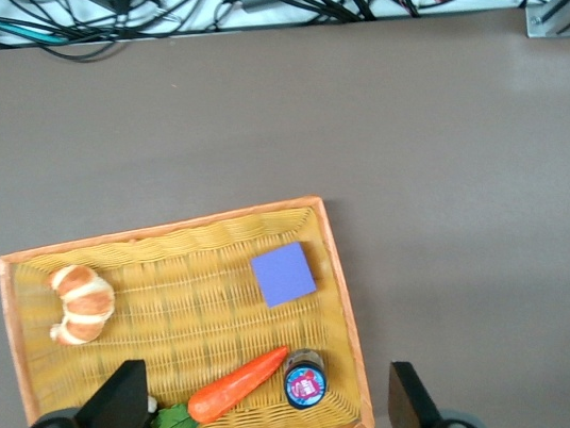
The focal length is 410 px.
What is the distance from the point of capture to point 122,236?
0.49m

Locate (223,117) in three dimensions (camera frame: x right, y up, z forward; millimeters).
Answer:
(-82, 129, 559)

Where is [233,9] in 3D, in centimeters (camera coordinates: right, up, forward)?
(-7.0, 27.9, 57.2)

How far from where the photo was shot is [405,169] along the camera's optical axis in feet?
1.80

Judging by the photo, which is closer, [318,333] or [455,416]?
[455,416]

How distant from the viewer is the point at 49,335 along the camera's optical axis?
0.52 meters

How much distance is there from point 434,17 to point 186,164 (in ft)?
1.28

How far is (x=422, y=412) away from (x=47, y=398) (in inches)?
20.96

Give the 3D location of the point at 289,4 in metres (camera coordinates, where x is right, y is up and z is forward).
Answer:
(0.007, 0.280, 0.561)

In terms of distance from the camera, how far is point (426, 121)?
55.2 cm

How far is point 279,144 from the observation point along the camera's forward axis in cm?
55.5

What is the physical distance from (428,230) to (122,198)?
1.340 ft

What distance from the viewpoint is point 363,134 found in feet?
1.81

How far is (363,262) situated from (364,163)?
0.13m

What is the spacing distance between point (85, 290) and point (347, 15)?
48.8 centimetres

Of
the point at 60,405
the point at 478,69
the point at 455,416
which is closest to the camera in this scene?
the point at 455,416

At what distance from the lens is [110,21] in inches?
22.53

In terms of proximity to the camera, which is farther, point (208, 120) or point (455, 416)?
point (208, 120)

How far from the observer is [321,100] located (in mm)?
558

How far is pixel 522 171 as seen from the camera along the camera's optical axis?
1.785 feet

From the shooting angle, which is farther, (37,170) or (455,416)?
(37,170)

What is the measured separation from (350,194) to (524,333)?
11.63 inches

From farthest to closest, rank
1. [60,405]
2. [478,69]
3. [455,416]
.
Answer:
1. [478,69]
2. [60,405]
3. [455,416]
